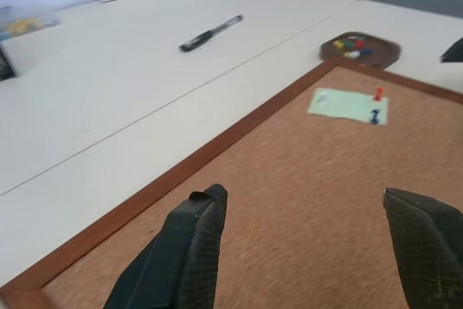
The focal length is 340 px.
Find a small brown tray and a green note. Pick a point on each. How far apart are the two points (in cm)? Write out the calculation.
Small brown tray: pixel (385, 51), depth ≈ 44.0 cm
Green note: pixel (331, 103), depth ≈ 34.4 cm
Gap in the image plane ≈ 12.2 cm
Depth gap = 44.0 - 34.4 = 9.6 cm
Total distance = √(gap in the image plane² + depth gap²) = √(12.2² + 9.6²) = 15.5 cm
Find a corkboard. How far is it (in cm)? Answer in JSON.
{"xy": [310, 302], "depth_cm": 19.0}
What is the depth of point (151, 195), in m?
0.251
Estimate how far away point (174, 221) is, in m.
0.077
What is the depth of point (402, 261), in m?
0.093
